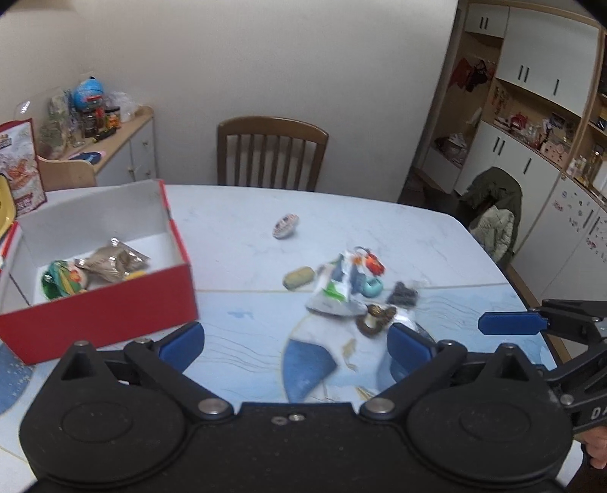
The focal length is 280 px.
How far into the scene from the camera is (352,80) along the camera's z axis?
1064mm

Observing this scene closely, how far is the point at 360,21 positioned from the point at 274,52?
406 millimetres

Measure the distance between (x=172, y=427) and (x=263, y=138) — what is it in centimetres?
120.7

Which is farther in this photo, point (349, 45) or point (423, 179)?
point (423, 179)

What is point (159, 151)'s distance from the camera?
3.705ft

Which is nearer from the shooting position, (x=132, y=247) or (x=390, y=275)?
(x=132, y=247)

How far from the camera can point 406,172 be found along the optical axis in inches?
56.67

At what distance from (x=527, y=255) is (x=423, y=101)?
1.493 meters

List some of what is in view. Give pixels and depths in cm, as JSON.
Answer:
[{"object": "counter", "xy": [235, 235], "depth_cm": 50.9}, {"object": "clutter", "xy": [342, 288], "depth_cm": 38.4}]

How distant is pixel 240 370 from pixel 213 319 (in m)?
0.085

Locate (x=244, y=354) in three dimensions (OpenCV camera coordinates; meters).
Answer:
(-0.067, 0.120, 0.341)

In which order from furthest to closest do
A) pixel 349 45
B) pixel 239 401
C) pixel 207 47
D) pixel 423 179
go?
pixel 423 179
pixel 349 45
pixel 207 47
pixel 239 401

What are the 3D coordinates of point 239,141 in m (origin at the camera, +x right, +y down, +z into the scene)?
(-0.241, -0.489, 1.085)

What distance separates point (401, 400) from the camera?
62 mm

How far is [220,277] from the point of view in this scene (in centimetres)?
43.0

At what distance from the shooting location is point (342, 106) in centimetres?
114.7

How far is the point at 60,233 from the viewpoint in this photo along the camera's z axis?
35.3 centimetres

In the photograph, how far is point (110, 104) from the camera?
82.1cm
